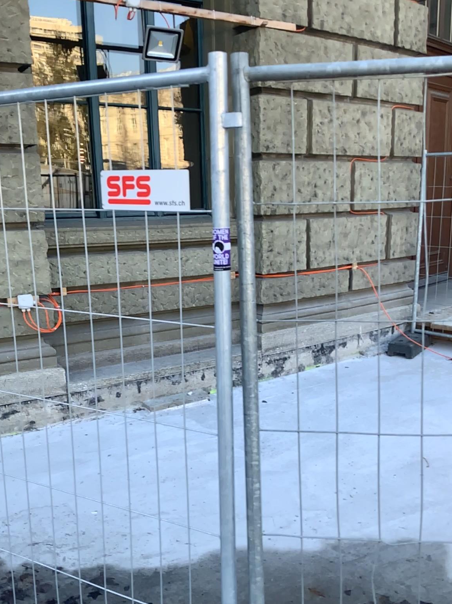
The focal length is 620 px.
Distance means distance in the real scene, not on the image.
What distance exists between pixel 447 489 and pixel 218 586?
151cm

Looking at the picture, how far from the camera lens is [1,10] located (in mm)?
3942

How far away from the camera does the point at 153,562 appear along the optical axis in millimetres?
2769

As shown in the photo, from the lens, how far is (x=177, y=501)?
10.8 ft

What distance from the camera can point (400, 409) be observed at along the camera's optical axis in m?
4.51

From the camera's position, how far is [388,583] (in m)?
2.62

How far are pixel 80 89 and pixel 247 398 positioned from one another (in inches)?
35.6

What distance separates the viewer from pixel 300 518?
10.6 ft

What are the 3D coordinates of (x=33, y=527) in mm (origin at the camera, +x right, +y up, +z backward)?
(-940, -1102, -3047)

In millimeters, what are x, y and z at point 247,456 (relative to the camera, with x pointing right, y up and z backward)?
(57, -406, -1617)

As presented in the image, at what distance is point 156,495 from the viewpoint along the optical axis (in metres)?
2.34

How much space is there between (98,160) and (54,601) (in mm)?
2062

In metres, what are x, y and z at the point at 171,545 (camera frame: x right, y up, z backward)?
(-0.25, -1.13, -2.87)

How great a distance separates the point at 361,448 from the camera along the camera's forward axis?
3958 millimetres

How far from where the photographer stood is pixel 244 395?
1536 mm
